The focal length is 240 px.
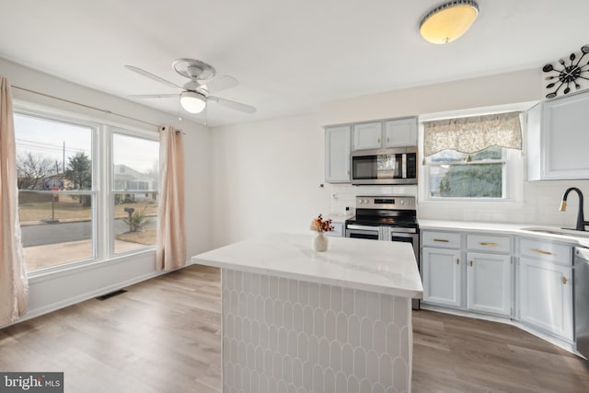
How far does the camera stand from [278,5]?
1.66 meters

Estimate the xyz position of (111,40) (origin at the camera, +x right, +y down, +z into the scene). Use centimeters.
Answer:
(-155, -133, 203)

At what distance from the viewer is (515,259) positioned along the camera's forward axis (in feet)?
7.72

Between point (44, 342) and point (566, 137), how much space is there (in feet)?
16.7

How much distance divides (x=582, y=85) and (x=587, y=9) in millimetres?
800

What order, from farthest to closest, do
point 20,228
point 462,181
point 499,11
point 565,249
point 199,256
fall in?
point 462,181 > point 20,228 > point 565,249 > point 499,11 > point 199,256

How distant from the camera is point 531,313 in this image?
224 cm

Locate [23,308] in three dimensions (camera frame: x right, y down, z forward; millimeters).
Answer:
(-2678, 1109, 2361)

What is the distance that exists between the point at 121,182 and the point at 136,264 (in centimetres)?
121

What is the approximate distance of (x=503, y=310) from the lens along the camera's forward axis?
94.4 inches

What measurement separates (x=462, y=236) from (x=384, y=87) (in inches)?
77.4

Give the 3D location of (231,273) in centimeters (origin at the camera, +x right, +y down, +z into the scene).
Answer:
(-38, 47, 144)

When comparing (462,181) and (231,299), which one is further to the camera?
(462,181)

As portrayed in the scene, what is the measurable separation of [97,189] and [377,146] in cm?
372

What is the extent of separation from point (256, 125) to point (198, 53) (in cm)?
219

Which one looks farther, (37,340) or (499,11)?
(37,340)

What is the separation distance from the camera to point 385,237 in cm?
276

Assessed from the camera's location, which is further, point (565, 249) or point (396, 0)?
point (565, 249)

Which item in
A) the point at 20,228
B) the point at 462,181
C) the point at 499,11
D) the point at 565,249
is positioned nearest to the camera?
the point at 499,11

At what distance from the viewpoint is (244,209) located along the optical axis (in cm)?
455

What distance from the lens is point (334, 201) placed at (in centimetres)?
368

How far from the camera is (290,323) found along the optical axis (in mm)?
1311

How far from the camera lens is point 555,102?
7.62ft
